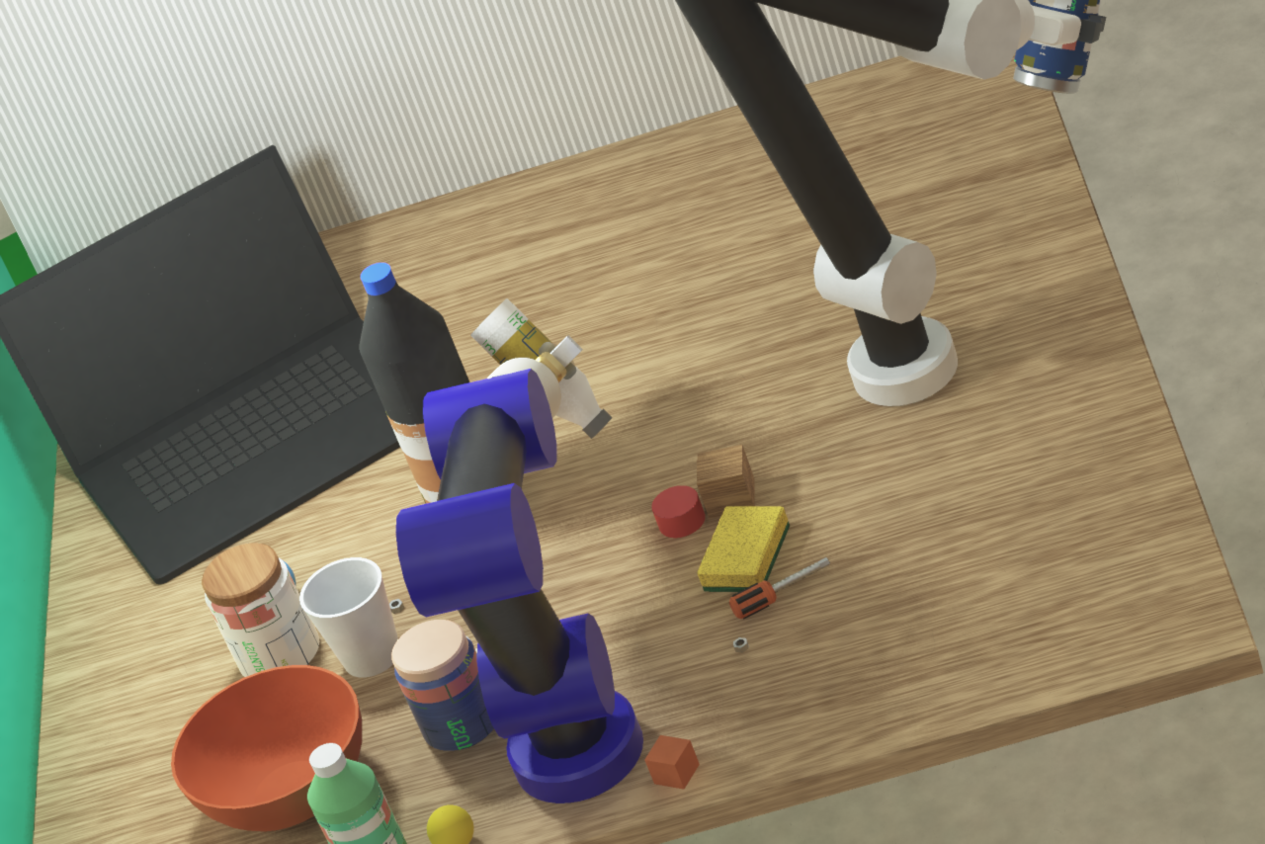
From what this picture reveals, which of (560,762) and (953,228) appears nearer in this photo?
(560,762)

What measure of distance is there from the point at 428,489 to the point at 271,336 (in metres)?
0.42

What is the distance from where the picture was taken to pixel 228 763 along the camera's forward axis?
328.6 cm

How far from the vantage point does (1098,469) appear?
3285mm

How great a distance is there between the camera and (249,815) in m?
3.16

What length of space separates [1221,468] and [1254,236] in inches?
18.84

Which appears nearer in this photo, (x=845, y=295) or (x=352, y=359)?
(x=845, y=295)

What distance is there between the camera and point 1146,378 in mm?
3368

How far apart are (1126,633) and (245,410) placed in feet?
3.58

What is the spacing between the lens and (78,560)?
3643mm

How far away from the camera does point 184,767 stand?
3.24 metres

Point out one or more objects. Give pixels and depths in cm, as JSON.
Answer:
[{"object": "laptop", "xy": [201, 367], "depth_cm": 376.3}, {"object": "cup", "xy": [353, 615], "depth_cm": 329.9}]

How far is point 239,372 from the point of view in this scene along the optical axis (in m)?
3.78

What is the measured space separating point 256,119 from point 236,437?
1.326 feet

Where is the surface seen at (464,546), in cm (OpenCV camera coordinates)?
(-14.0, 10.4, 289.7)

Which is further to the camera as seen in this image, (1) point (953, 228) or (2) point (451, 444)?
(1) point (953, 228)

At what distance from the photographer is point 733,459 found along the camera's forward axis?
133.12 inches

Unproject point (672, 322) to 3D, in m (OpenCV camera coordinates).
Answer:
(0.042, -0.105, 3.663)
